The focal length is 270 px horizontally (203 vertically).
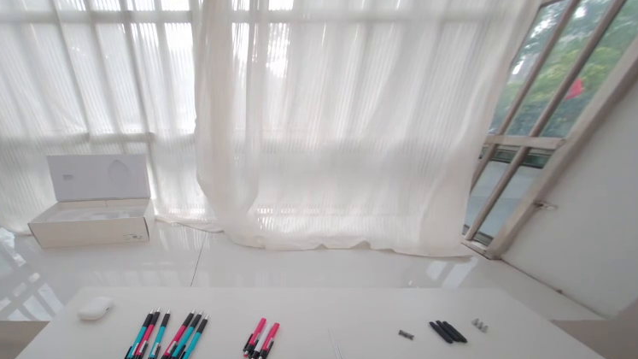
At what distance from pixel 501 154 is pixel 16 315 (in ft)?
6.672

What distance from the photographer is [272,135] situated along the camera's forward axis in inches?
36.45

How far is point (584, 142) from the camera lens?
0.829 m

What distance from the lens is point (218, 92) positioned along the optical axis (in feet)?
2.729

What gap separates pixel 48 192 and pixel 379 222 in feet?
4.074

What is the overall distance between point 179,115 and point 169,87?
0.354 feet

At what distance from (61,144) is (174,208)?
0.490 meters

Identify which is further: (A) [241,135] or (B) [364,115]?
(B) [364,115]

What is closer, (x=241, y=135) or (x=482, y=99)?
(x=241, y=135)

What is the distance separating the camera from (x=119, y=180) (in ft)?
2.865

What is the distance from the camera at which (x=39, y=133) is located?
0.742m

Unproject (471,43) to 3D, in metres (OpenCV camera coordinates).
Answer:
(0.385, -0.475, 1.016)

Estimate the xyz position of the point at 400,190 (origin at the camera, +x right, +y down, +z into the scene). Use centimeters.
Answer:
(26.9, 6.4, 106.7)

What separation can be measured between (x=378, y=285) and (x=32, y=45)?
67.17 inches

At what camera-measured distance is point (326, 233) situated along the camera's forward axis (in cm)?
97.5

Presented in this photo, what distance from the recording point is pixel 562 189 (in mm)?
861

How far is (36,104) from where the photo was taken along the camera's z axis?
0.725m

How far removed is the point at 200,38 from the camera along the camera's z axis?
0.784m

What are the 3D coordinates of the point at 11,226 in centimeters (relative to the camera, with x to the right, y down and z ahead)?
(-111.8, 19.8, 69.5)

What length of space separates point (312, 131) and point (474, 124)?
48.4 centimetres
